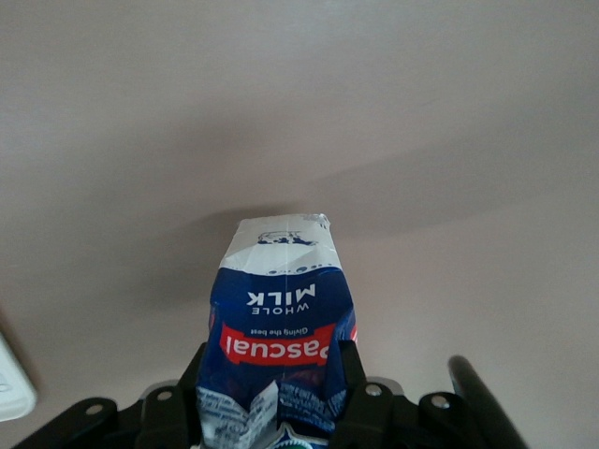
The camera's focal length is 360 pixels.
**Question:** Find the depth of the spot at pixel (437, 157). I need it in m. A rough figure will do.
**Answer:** 0.39 meters

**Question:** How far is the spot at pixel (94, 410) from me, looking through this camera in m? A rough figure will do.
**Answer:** 0.10 meters

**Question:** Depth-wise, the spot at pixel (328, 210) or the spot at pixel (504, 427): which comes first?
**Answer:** the spot at pixel (504, 427)

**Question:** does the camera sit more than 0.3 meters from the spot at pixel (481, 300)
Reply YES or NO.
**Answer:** YES

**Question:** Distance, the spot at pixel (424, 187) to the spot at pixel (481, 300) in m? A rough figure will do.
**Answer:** 0.19 meters

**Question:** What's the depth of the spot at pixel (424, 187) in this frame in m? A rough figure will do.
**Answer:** 0.40 meters

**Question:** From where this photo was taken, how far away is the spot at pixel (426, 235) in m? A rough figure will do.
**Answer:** 0.42 meters

